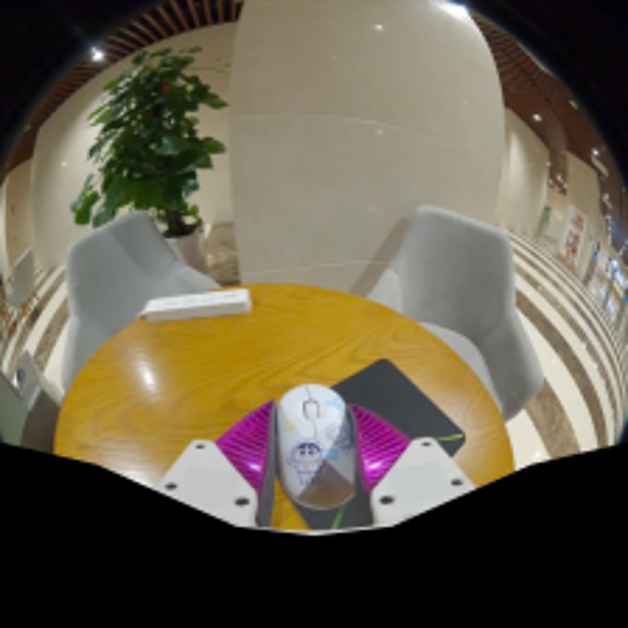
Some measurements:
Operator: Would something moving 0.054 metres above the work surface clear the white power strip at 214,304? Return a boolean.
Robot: true
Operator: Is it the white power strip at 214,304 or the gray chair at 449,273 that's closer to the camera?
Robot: the white power strip
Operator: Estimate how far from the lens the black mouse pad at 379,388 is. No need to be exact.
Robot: 0.35 metres
